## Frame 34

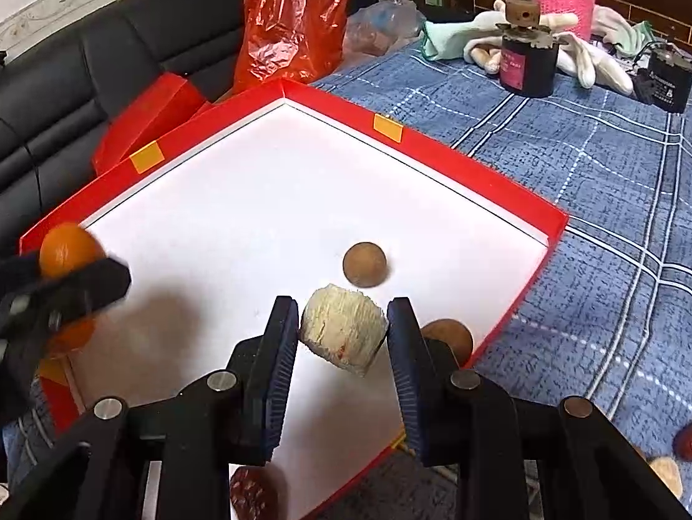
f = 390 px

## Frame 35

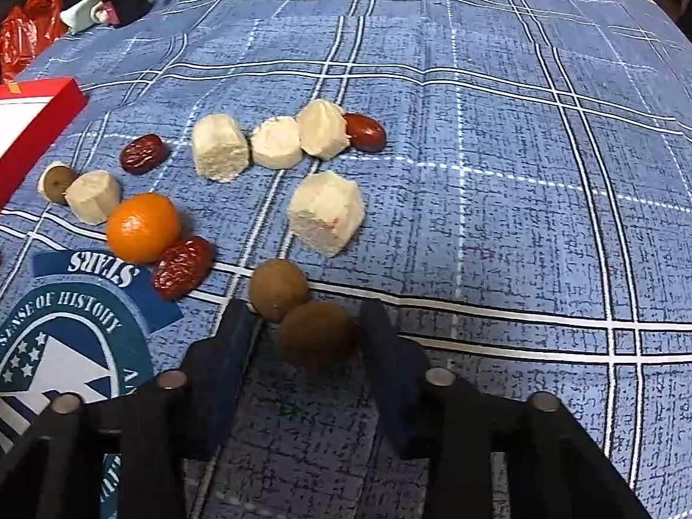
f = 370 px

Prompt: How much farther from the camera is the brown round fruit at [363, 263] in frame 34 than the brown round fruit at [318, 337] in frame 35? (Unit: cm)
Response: 7.6 cm.

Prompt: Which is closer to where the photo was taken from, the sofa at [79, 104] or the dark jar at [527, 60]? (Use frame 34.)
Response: The dark jar.

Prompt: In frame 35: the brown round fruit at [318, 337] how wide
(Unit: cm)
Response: 2.4 cm.

